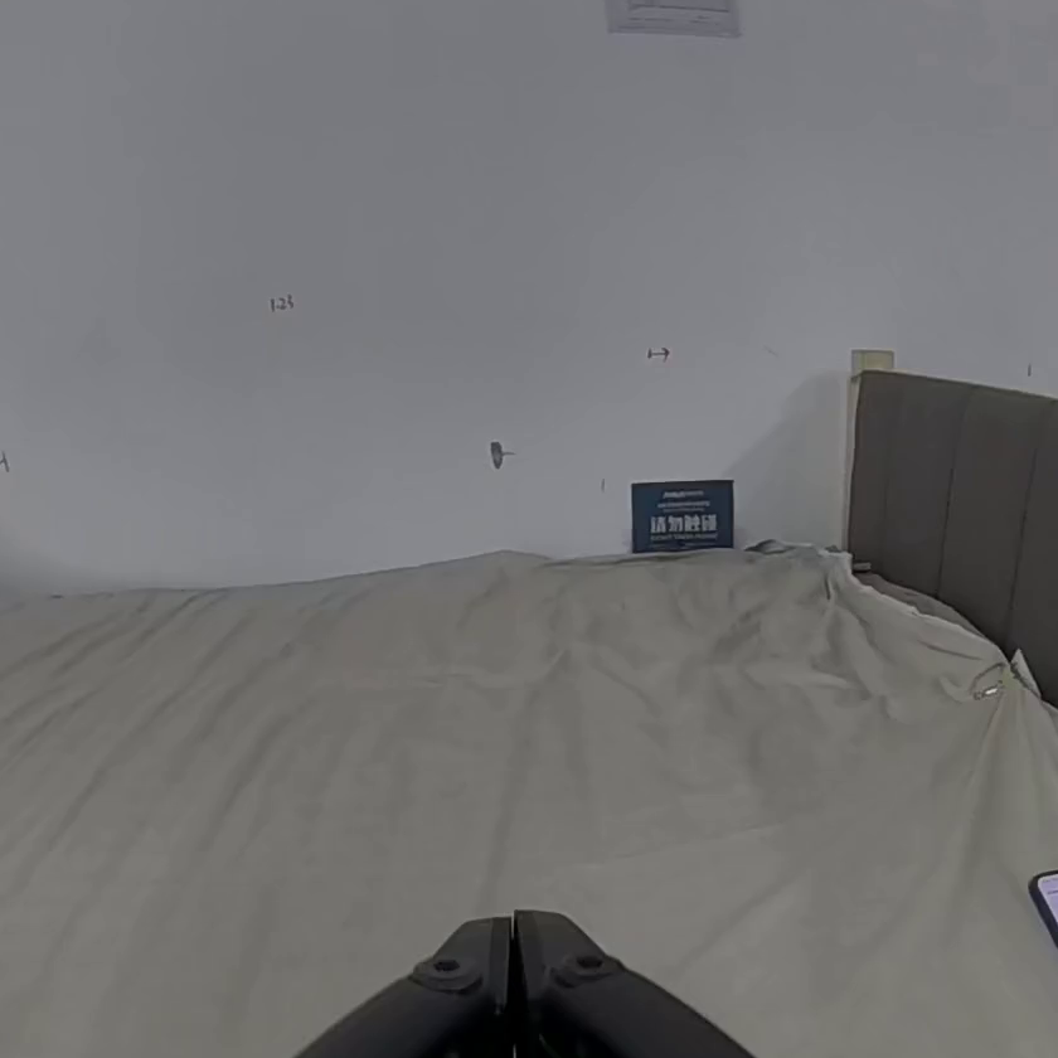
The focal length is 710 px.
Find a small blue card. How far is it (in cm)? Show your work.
Location: (670, 511)
Opposite edges: (632, 518), (731, 516)
Apparent span = sqrt((731 - 632)^2 + (518 - 516)^2) = 99 px
True span: about 17.5 cm
Depth = focal length * true span / apparent span = 710 * 17.5 / 99 = 125.5 cm
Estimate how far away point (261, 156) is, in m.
0.972
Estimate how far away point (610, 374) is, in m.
1.116
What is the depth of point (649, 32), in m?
0.903
